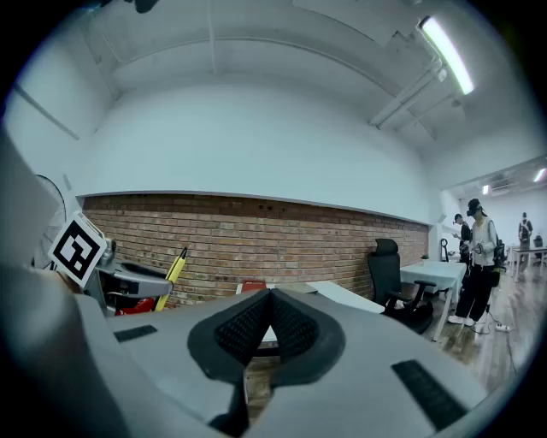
From where this photo was taken, how far away is point (338, 129), in inches? Answer in JSON. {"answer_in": 45.0}
From where this photo was taken, how far away is point (229, 157), in inches? Answer in JSON. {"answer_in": 34.7}
From where this photo was taken, how far away is point (381, 168), in inches? Answer in JSON. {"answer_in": 47.6}
From where this photo was taken, how far away is point (264, 261), in inches? Answer in JSON. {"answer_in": 38.7}
